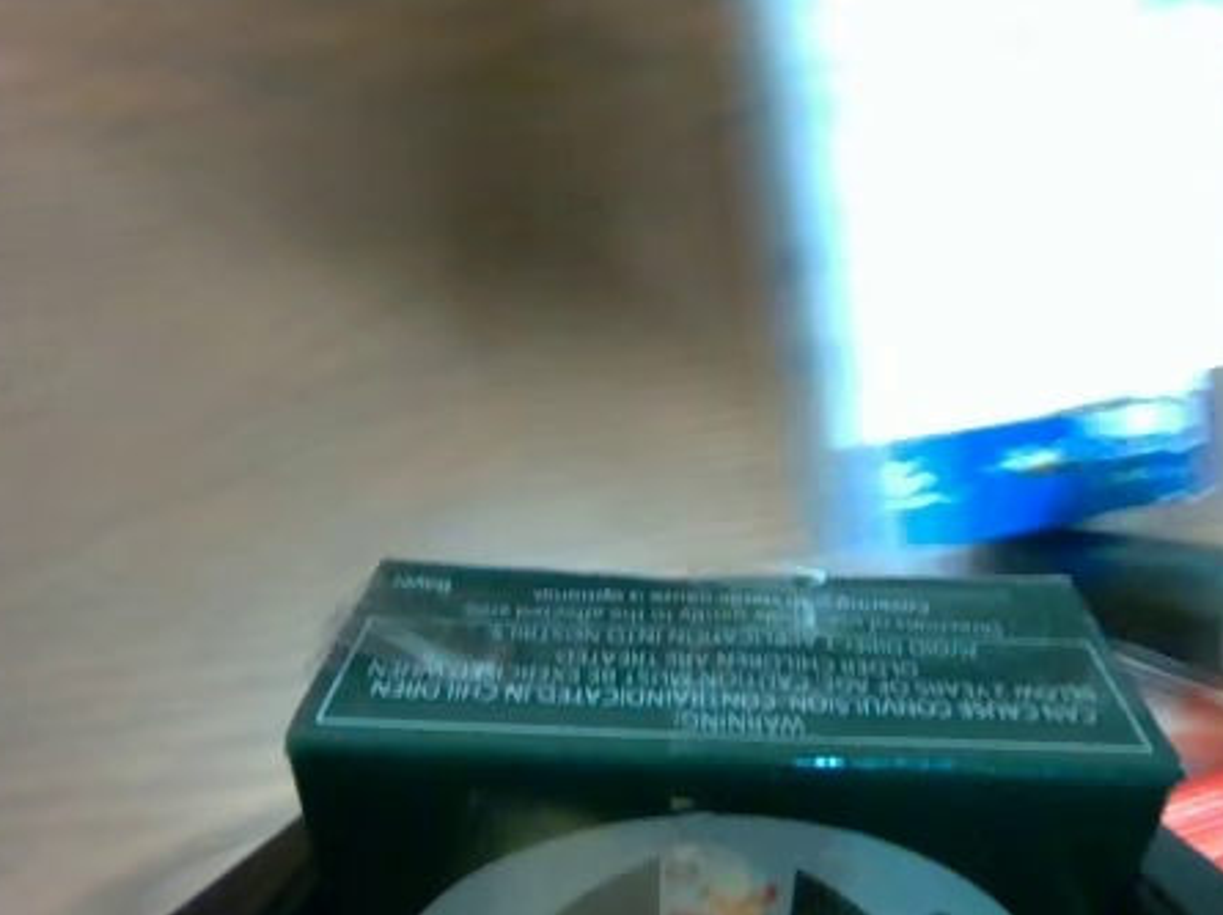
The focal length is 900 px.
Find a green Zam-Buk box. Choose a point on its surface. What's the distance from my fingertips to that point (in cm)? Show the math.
Where the fingertips would meet: pixel (685, 806), depth ≈ 9.5 cm
Green Zam-Buk box: pixel (691, 778), depth ≈ 6.0 cm
Ahead = object depth - fingertip depth = 6.0 - 9.5 = -3.5 cm
Right of the fingertips ≈ 0.1 cm
Down from the fingertips ≈ -1.4 cm
Straight-line distance = √(ahead² + right² + down²) = √((-3.5)² + 0.1² + (-1.4)²) = 3.8 cm
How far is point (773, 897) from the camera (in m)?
0.06
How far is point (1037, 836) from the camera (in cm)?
6.3
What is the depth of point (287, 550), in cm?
23.1
